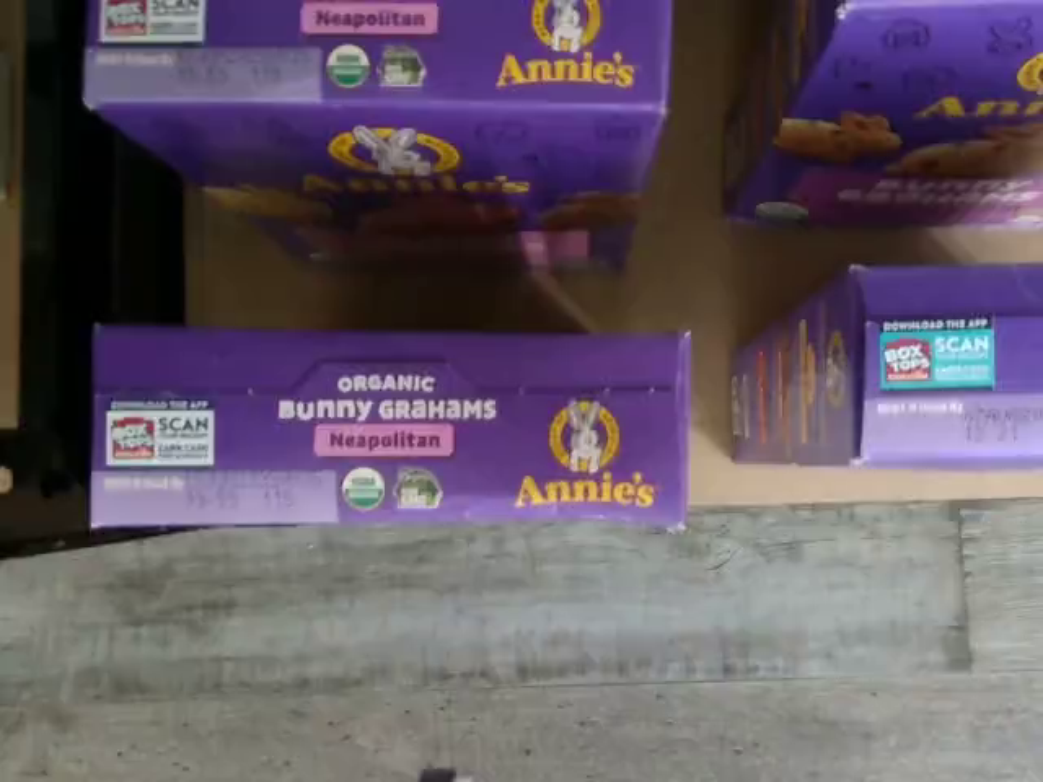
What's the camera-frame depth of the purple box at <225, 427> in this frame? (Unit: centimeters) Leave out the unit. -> 22.4
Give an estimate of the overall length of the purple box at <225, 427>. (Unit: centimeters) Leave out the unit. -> 13.5
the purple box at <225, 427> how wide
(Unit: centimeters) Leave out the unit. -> 4.3
